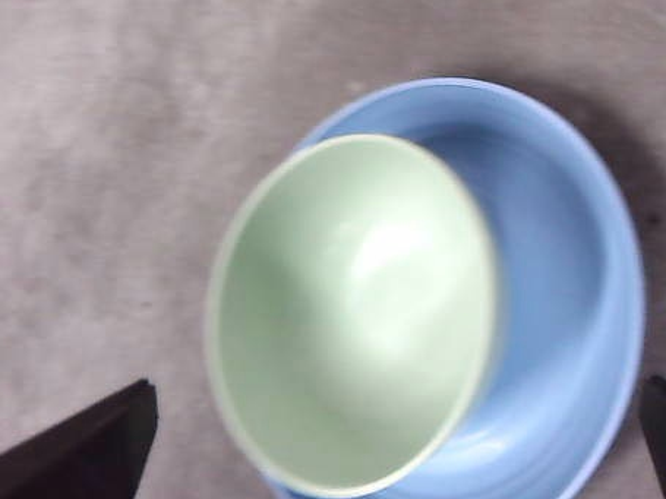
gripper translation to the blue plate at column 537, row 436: right by 5.5 cm, then down by 9.5 cm, then forward by 11.2 cm
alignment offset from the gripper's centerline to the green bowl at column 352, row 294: left by 2.3 cm, then down by 6.7 cm
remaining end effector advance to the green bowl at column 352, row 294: 18.3 cm
